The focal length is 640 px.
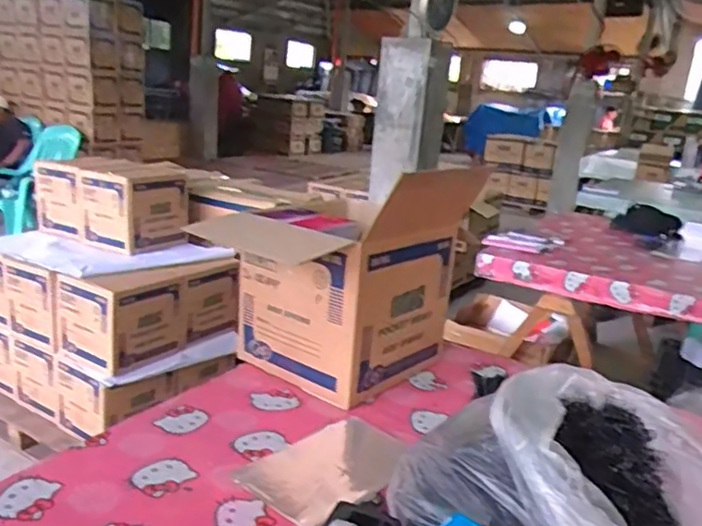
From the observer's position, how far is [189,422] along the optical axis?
3.439 ft

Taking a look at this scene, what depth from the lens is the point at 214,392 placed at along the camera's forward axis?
1162mm

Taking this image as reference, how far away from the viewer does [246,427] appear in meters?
1.040

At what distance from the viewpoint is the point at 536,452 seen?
64.6 cm

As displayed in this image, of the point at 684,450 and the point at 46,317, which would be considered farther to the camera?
the point at 46,317

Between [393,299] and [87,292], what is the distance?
5.363 feet

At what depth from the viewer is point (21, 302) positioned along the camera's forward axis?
265.5cm

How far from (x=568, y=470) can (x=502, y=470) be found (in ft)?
0.215

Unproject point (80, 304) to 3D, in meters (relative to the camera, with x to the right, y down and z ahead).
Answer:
(-1.014, 0.157, 2.387)

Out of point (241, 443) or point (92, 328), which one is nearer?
point (241, 443)

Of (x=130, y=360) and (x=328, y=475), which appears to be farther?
(x=130, y=360)

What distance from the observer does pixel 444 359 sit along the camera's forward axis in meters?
1.365

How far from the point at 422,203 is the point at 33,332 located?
2.122 metres

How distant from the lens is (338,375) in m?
1.118

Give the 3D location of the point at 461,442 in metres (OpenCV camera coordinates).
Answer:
(0.120, 0.196, 0.694)

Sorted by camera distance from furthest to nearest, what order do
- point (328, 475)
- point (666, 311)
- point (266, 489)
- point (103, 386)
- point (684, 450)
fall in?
point (103, 386)
point (666, 311)
point (328, 475)
point (266, 489)
point (684, 450)

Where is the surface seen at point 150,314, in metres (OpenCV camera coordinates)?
(-0.735, 0.190, 2.327)

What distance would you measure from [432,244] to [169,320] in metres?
1.489

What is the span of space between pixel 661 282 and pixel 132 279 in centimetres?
188.4

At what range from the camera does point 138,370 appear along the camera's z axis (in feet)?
7.822

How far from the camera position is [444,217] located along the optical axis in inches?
46.05

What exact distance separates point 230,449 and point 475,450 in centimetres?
44.2

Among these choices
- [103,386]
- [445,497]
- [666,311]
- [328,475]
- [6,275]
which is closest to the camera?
[445,497]
